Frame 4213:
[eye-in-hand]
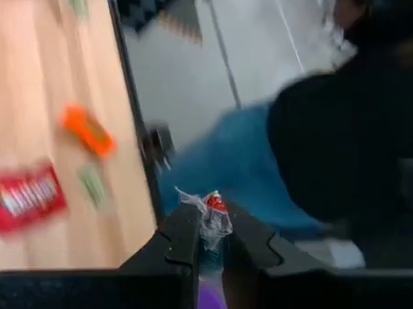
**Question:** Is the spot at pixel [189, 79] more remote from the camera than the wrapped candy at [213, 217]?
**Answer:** yes

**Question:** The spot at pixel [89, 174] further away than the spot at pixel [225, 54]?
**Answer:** no

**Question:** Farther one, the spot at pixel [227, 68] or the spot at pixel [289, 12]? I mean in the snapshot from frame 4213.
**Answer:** the spot at pixel [289, 12]

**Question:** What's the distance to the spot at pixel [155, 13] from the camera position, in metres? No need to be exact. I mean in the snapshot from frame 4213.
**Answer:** 0.8 m

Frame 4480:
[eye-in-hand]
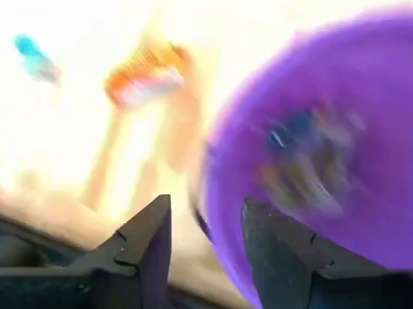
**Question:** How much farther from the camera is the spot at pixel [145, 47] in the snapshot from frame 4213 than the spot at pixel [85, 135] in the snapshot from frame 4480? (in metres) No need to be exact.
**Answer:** 1.6 m

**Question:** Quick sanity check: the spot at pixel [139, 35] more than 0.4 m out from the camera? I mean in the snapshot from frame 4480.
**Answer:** no

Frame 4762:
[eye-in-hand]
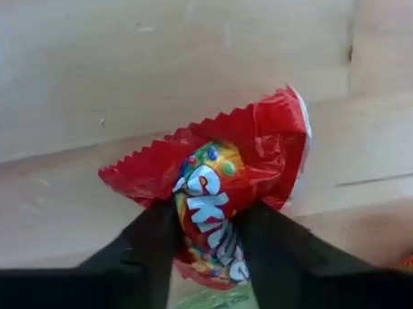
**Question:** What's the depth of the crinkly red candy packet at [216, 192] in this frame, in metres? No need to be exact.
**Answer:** 0.1 m

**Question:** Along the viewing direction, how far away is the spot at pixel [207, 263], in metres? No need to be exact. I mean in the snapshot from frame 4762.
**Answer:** 0.1 m

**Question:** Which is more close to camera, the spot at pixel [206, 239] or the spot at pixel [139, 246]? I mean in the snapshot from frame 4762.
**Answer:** the spot at pixel [139, 246]

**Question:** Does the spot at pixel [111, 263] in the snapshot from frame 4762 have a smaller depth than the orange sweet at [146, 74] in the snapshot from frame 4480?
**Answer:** yes

